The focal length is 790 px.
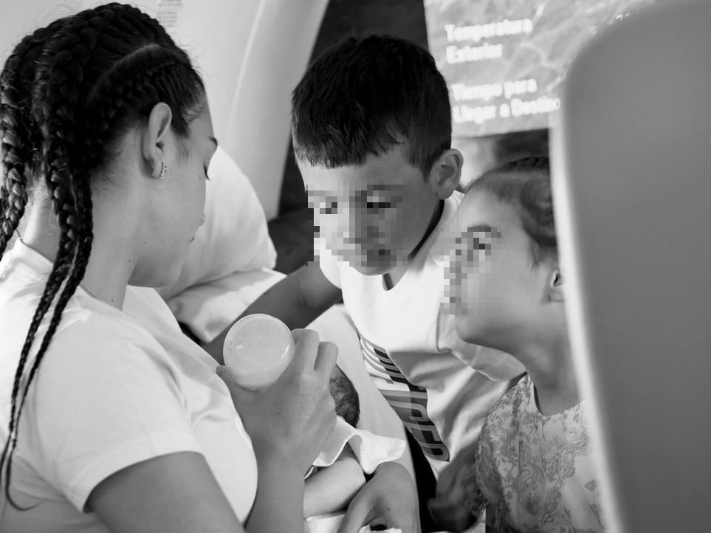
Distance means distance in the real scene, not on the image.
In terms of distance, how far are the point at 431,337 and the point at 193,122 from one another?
1.67 ft

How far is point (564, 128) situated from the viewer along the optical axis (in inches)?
18.1

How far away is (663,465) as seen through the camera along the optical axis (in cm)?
46

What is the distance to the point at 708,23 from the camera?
18.0 inches

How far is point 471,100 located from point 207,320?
1.16 metres

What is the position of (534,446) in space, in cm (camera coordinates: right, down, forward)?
(23, 23, 102)

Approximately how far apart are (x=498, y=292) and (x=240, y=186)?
0.86m

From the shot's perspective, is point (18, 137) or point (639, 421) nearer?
point (639, 421)

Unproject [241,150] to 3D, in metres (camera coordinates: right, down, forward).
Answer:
(-0.30, -0.31, 2.10)

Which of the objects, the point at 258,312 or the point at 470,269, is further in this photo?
the point at 258,312

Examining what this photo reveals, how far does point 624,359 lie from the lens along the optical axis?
0.46 meters

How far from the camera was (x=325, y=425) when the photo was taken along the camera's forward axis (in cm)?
85

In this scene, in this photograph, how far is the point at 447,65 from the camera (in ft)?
7.53

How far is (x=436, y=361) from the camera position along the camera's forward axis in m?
1.23

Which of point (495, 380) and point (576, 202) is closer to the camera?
point (576, 202)

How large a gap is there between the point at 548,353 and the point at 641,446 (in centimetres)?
55

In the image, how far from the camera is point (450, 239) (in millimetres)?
1031

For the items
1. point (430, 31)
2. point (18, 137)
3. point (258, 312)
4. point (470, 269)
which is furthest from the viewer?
point (430, 31)

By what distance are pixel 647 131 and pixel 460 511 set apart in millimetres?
830

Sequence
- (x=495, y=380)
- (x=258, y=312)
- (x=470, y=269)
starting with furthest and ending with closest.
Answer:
(x=258, y=312), (x=495, y=380), (x=470, y=269)

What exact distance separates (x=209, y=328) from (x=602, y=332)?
1146 millimetres

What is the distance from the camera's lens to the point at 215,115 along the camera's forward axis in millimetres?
2031

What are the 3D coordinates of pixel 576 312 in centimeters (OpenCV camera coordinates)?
(13, 3, 47)
